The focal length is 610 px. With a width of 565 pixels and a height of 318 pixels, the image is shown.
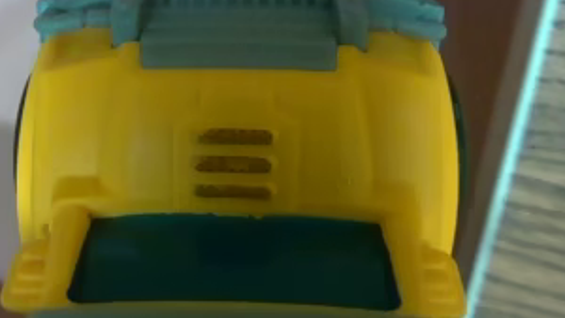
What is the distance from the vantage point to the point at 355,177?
0.07 m

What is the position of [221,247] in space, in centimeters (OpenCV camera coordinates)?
(-0.7, 1.0, 6.7)

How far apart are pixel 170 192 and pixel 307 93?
0.02 meters

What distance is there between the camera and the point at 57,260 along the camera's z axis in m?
0.07

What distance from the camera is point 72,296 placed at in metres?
0.07

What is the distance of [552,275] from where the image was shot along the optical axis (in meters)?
0.22

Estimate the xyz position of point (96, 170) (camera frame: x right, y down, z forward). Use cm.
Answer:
(-2.1, 0.1, 6.9)

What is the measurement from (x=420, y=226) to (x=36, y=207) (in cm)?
4.5

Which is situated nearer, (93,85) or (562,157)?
(93,85)

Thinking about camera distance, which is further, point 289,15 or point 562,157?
point 562,157

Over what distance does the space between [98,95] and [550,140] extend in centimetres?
17.1

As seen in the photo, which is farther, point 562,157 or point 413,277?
point 562,157

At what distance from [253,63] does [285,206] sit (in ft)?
0.06

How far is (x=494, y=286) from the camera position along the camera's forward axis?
0.718 ft

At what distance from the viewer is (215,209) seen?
0.07 m

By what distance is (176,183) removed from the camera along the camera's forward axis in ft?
0.22

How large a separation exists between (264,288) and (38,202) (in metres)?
0.03

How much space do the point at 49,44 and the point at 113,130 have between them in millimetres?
16

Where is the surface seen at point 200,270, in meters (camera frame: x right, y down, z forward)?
(-0.009, 0.012, 0.066)

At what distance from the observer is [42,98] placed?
0.235 ft

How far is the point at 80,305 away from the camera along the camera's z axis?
64 millimetres
